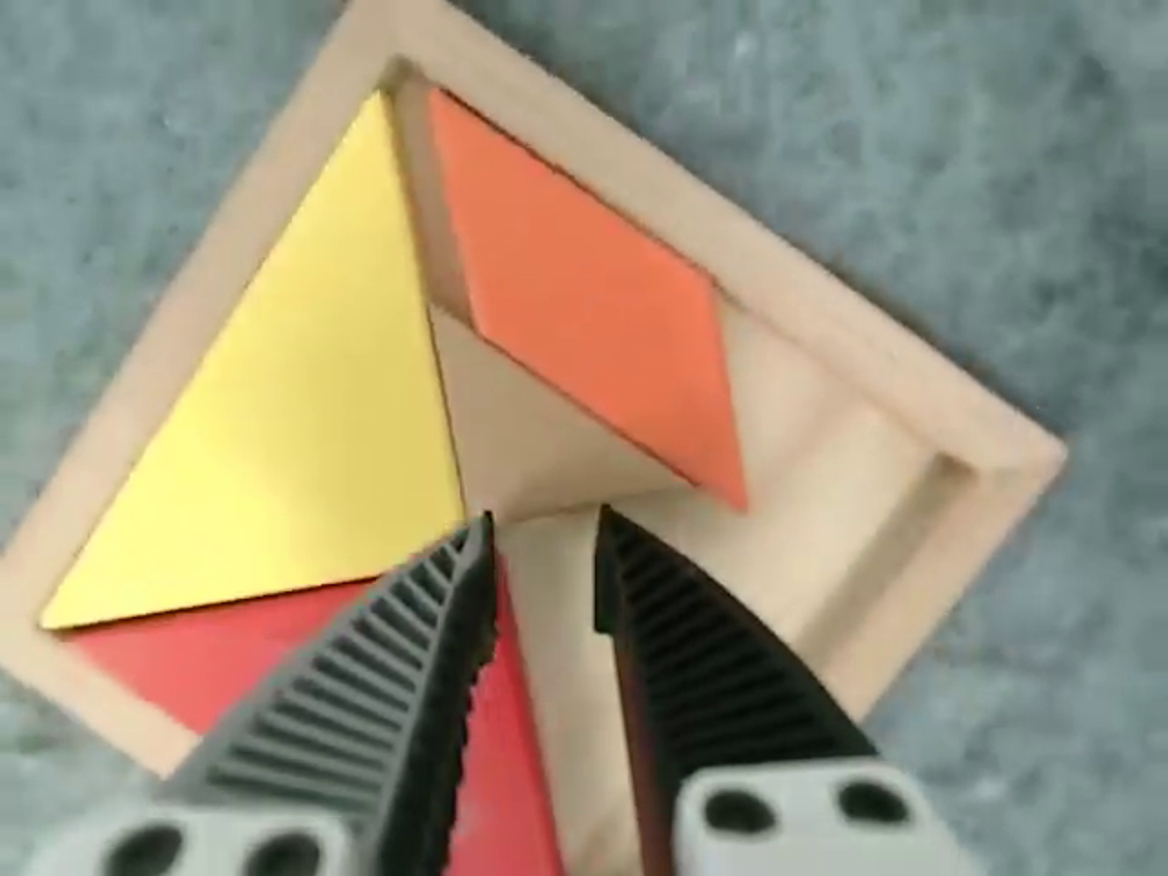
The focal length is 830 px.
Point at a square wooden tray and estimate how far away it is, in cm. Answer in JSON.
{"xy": [876, 365], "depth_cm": 11.3}
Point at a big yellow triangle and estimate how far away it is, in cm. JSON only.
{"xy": [291, 455], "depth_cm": 11.9}
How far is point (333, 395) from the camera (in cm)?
11.8
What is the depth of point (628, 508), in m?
0.121
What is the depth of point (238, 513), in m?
0.121
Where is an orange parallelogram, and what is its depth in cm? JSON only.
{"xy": [584, 303], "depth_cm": 11.5}
